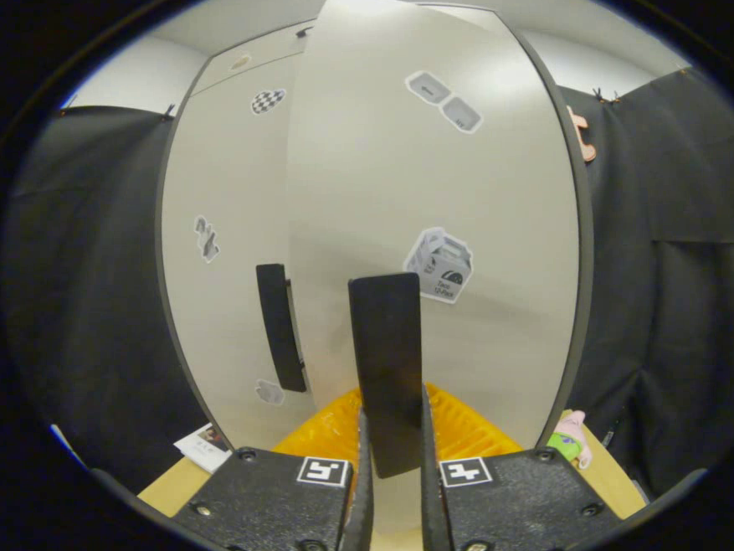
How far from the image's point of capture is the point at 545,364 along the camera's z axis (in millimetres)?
206

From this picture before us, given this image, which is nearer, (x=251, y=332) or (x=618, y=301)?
(x=251, y=332)

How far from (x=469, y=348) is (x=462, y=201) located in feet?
0.407

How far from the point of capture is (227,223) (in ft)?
0.876

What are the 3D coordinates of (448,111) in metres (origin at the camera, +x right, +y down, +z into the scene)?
(0.053, -0.132, 0.150)

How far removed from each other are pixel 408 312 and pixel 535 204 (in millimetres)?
154

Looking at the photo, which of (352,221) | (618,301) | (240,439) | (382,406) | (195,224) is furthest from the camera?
(618,301)

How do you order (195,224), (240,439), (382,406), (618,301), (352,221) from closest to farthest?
(382,406), (352,221), (195,224), (240,439), (618,301)

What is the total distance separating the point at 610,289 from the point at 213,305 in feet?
3.513

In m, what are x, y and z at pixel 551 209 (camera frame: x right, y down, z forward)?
(0.152, -0.065, 0.181)

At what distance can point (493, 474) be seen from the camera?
0.050m

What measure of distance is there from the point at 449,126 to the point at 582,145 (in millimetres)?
917

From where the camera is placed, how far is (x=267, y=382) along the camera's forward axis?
291mm

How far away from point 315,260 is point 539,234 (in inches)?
6.81

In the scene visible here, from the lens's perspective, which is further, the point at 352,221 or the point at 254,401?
the point at 254,401

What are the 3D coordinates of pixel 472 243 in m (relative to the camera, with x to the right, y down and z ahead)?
(0.072, -0.026, 0.173)

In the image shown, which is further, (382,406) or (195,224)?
(195,224)

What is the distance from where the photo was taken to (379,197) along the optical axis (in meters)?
0.151

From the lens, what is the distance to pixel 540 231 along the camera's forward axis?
0.182 m

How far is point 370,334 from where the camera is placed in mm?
116

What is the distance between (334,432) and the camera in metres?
0.092

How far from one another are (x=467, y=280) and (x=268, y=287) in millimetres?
168

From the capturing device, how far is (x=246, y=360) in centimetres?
29.1
